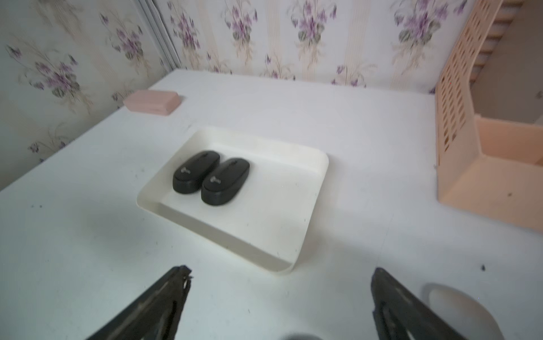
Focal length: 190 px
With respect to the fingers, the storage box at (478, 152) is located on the right.
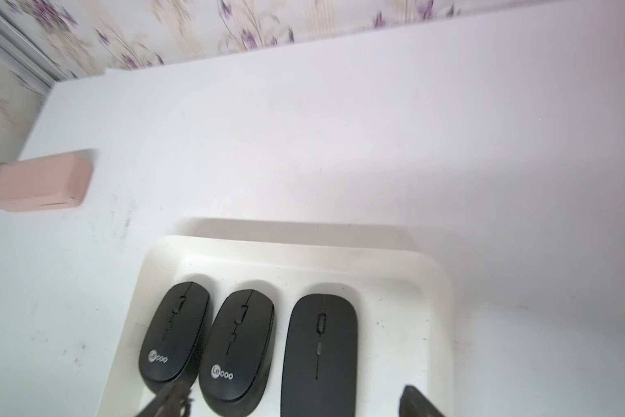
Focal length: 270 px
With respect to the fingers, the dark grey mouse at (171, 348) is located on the left.
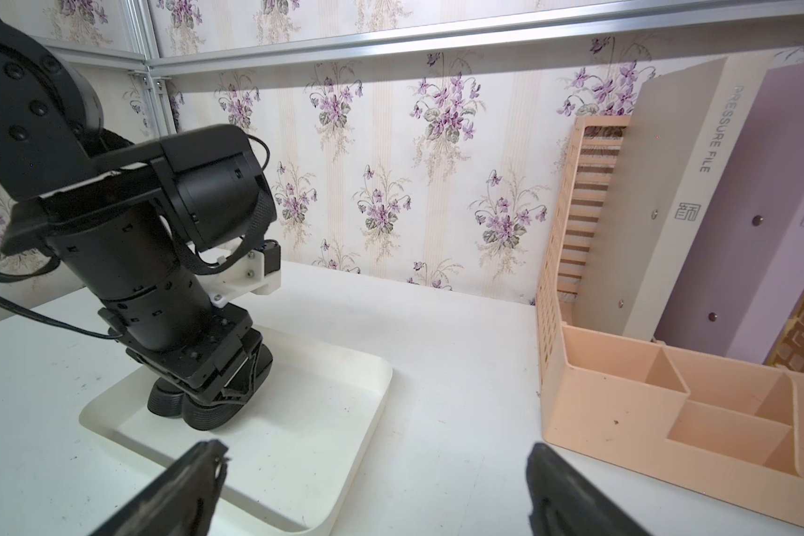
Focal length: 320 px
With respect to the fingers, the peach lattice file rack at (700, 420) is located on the right.
